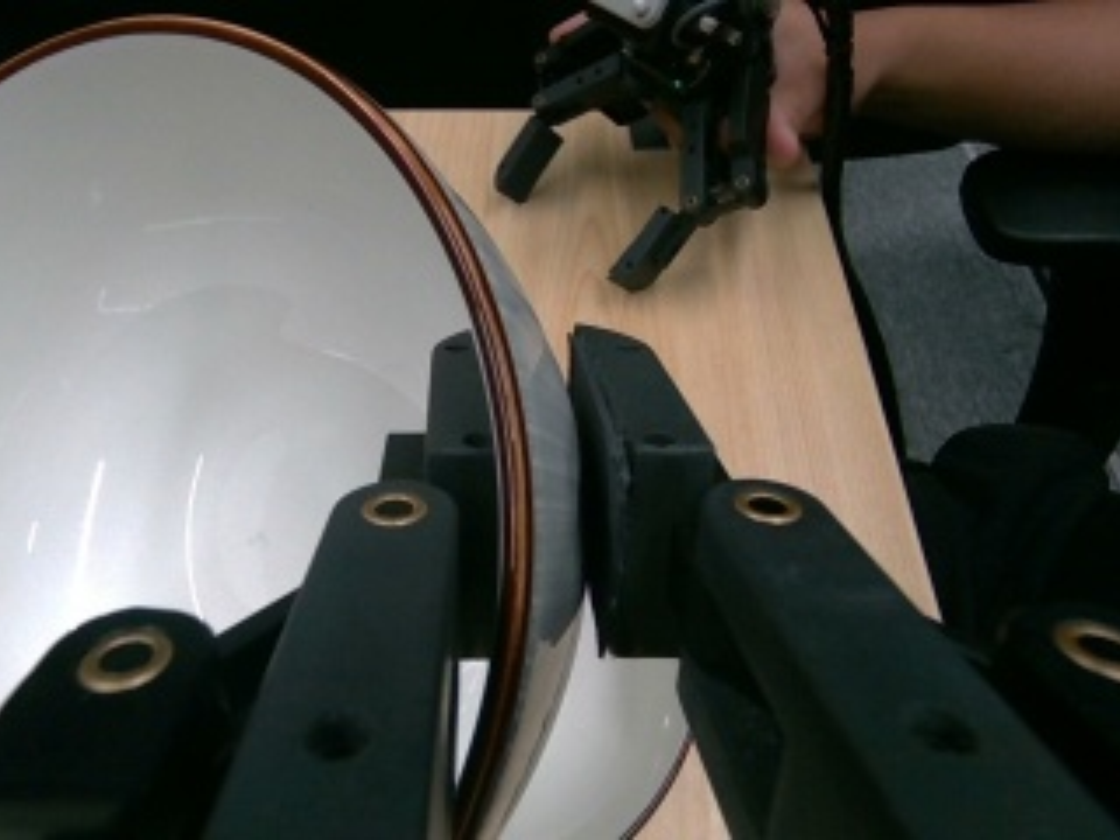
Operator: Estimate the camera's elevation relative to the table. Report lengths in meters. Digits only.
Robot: 0.253
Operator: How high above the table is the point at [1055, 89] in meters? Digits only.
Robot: 0.037
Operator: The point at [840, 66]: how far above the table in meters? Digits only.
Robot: 0.063
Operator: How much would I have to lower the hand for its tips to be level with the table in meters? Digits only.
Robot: 0.169
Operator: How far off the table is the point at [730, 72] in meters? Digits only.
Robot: 0.080
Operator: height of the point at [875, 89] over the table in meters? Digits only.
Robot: 0.035
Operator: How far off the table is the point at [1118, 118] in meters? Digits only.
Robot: 0.024
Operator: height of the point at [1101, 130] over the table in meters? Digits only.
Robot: 0.018
